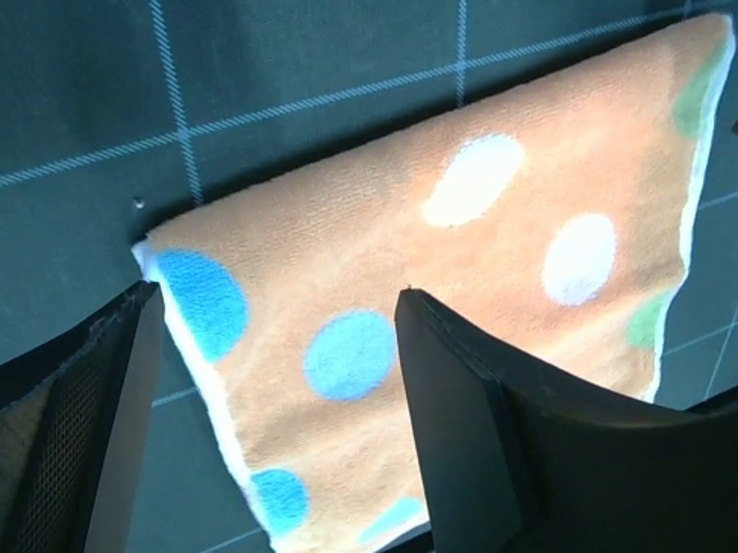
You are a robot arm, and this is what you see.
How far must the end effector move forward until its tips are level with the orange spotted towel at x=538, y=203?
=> Approximately 3.4 in.
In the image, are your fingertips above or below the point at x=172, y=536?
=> The fingertips appear above the point at x=172, y=536 in the image.
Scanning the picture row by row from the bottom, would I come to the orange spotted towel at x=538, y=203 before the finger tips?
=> No.
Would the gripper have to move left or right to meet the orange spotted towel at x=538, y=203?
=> Right, as far as I can tell.
